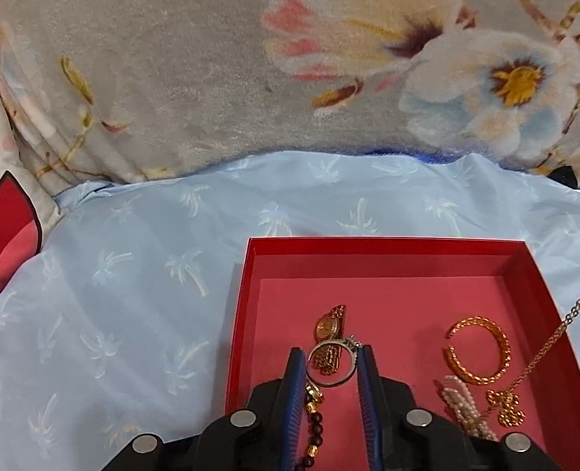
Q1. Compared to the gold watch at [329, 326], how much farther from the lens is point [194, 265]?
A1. 5.4 centimetres

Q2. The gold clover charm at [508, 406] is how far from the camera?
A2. 18.0 centimetres

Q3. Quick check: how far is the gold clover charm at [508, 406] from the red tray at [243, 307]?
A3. 21.3 centimetres

